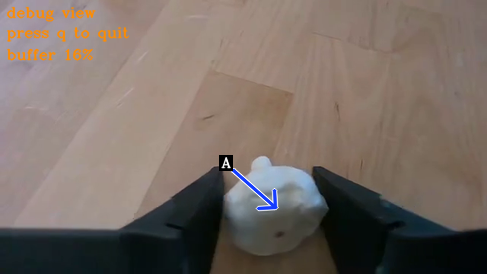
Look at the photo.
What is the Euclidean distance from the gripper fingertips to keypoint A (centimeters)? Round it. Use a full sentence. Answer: Measured from the fingertips, keypoint A is 3 cm away.
